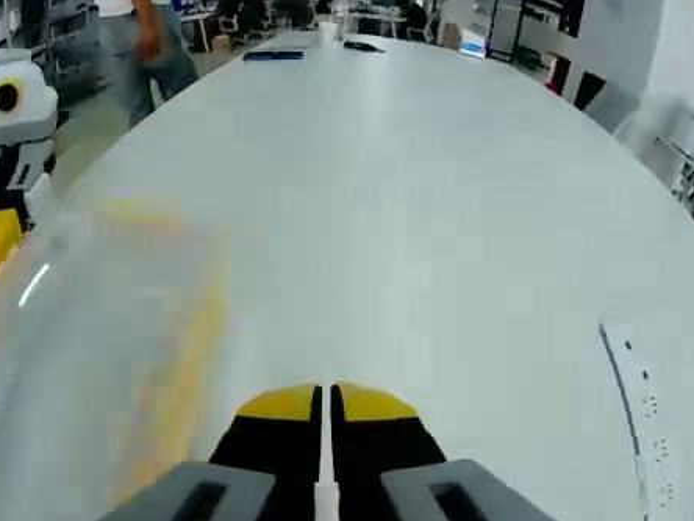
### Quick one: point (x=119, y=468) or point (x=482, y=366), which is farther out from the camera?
point (x=482, y=366)

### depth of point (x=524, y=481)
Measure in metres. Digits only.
0.146

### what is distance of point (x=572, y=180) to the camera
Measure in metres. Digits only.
0.435

